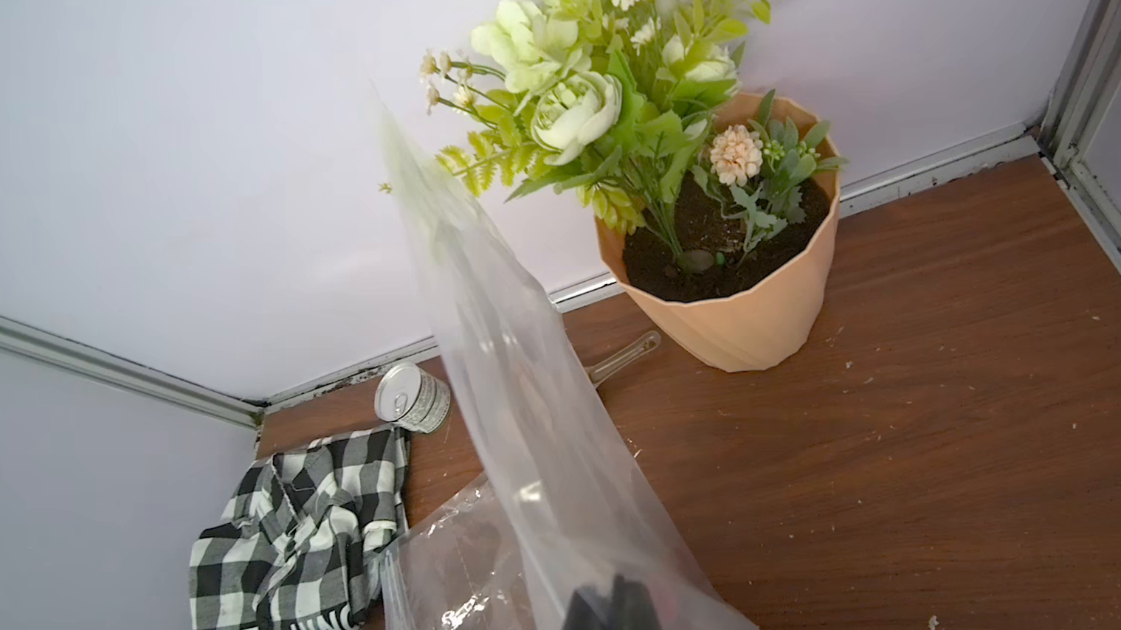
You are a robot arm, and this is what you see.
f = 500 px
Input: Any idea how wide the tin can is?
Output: 100 mm
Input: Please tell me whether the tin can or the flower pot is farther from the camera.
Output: The tin can
